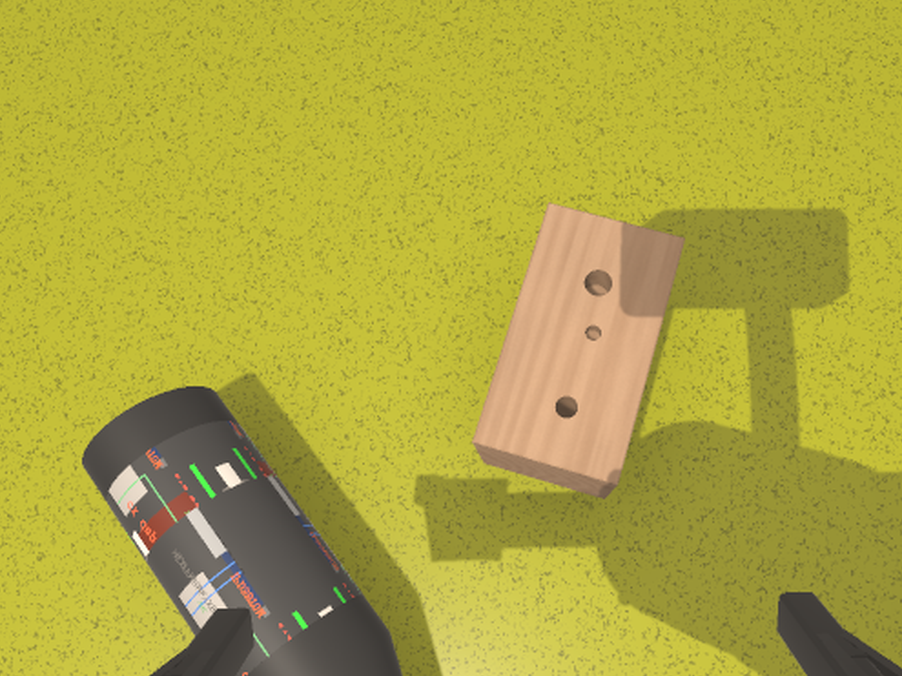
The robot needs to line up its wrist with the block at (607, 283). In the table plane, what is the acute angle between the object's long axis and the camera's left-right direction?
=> Approximately 72 deg
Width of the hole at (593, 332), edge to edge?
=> Approximately 0.5 centimetres
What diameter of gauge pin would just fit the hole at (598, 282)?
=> Approximately 0.9 centimetres
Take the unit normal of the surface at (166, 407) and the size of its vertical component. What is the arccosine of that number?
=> Approximately 35 deg
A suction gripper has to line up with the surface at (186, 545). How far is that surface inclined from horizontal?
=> Approximately 10 deg
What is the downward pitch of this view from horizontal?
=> Approximately 71 deg
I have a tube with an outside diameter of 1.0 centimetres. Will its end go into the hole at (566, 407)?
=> Nope
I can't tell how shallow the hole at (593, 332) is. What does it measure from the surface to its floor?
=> Approximately 0.5 centimetres
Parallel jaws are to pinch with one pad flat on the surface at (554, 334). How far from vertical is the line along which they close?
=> Approximately 0 deg
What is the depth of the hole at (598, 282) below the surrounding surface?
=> Approximately 1.3 centimetres
